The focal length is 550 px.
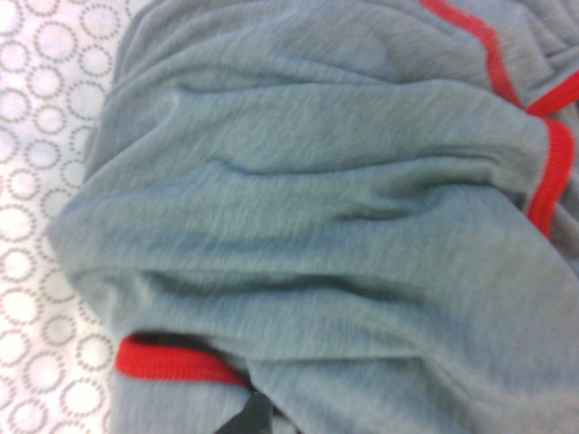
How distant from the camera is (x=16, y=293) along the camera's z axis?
18.2cm

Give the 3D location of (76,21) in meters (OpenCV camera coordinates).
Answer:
(-0.074, -0.066, 0.190)

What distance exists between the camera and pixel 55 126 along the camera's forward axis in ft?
0.619

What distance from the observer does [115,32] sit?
191 millimetres

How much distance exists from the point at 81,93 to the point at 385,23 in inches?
4.19

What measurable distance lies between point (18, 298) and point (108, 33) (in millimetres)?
94

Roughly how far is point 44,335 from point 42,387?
17mm

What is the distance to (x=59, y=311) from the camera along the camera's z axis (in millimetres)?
183

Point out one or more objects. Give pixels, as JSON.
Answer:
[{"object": "grey cloth", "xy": [317, 227]}]

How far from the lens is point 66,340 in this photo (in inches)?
7.22

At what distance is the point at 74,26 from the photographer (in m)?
0.190

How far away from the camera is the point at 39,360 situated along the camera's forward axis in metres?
0.183

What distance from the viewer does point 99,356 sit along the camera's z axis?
184 mm

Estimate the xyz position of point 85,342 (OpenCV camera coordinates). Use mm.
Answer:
(-68, 43, 184)
